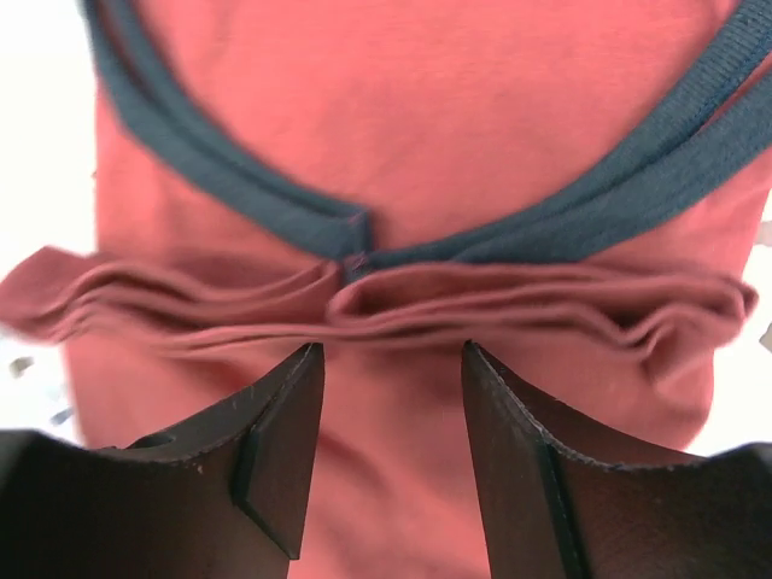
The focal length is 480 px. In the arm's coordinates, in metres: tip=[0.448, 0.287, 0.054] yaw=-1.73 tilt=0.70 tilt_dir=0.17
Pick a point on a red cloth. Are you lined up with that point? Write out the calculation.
Red cloth: pixel (443, 115)
Where the gripper would land if it went straight down: (403, 339)
Error right in the picture ≈ 0.009 m
Error up in the picture ≈ 0.075 m
Picture right, in the arm's axes = (cos(yaw), sin(yaw)) = (cos(-1.73), sin(-1.73)) = (-0.159, -0.987)
Picture up, in the arm's axes = (-sin(yaw), cos(yaw)) = (0.987, -0.159)
Move = error right · picture right + error up · picture up = 0.009 · (-0.159, -0.987) + 0.075 · (0.987, -0.159) = (0.073, -0.021) m
Target = tip + move = (0.448, 0.287) + (0.073, -0.021) = (0.521, 0.266) m
Length of the move = √(0.073² + (-0.021)²) = 0.076 m
Lined up (within 0.02 m)? 0.076 ≥ 0.02, so no
